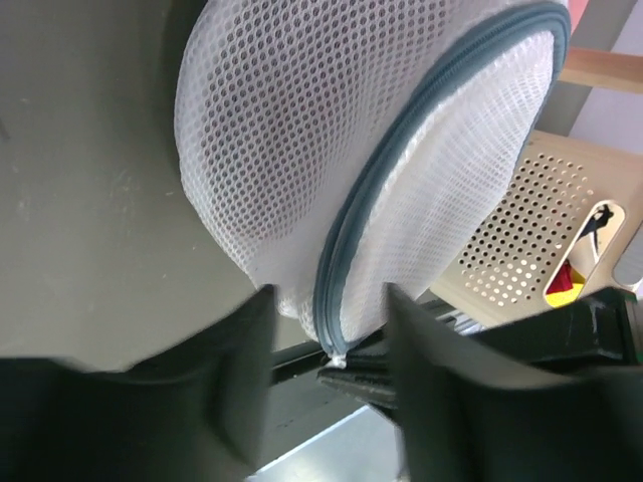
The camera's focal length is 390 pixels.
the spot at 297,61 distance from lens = 14.3 cm
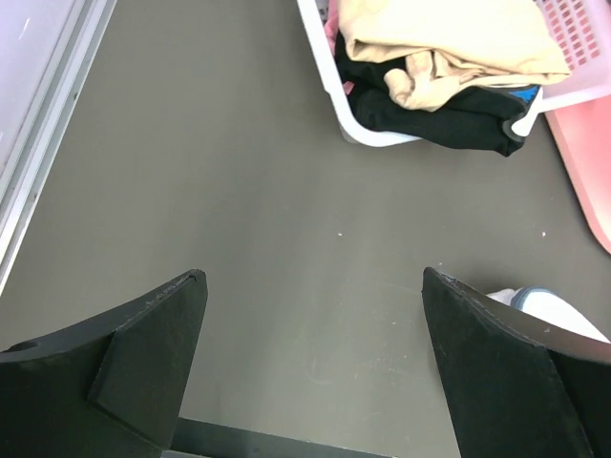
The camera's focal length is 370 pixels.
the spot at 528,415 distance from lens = 7.5 cm
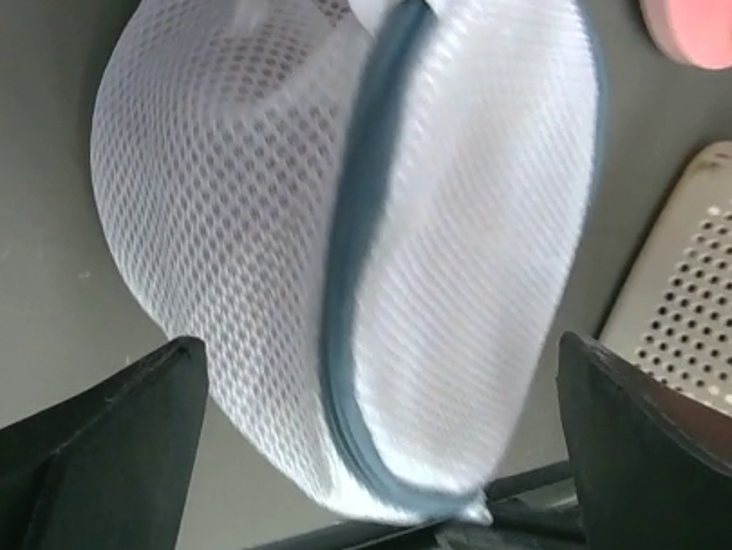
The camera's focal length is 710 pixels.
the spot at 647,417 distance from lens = 9.7 cm
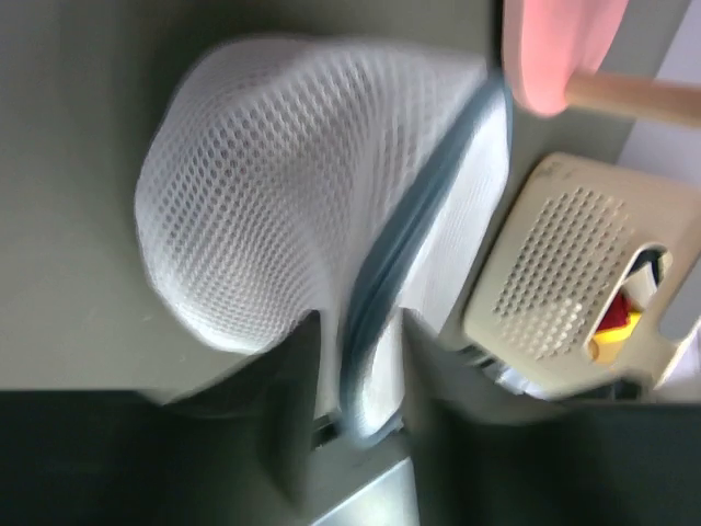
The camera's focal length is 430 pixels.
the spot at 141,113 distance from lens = 17.7 cm
